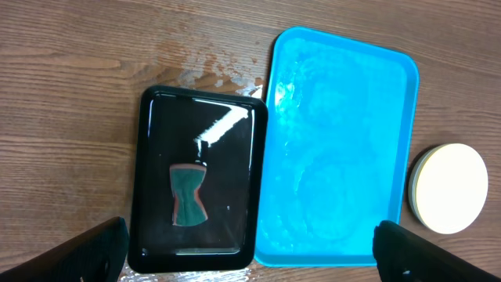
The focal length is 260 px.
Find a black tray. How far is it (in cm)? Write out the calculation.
Location: (231, 188)
Edge pixels: (135, 177), (259, 189)
Apparent size = √((259 - 135)² + (189 - 177)²) = 125 px
True size ≈ 19.2 cm
Depth = focal length × true size / apparent size = 260 × 19.2 / 125 = 39.9 cm
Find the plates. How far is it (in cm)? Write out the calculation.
Location: (447, 188)
Edge pixels: (447, 143), (447, 233)
Apparent size = 233 - 143 = 90 px
True size ≈ 18.7 cm
Depth = focal length × true size / apparent size = 260 × 18.7 / 90 = 54.0 cm
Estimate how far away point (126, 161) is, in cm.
38.4
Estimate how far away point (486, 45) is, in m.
0.56
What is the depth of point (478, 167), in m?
0.53
